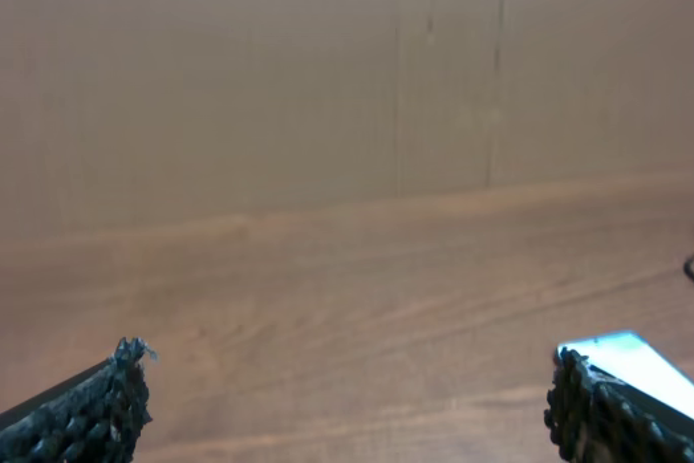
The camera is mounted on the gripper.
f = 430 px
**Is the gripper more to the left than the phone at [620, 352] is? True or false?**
True.

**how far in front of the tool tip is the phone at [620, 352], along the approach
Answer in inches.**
7.4 in.

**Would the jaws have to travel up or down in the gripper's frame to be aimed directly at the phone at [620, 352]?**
Down.

